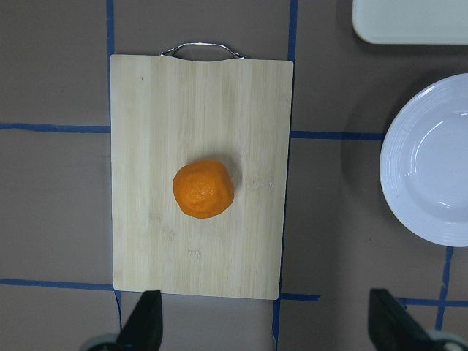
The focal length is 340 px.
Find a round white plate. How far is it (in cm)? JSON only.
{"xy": [425, 149], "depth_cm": 45.5}
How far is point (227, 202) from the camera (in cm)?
42.2
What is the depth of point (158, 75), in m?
0.46
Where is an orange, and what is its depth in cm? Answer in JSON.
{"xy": [203, 189], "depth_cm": 40.3}
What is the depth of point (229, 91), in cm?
45.4
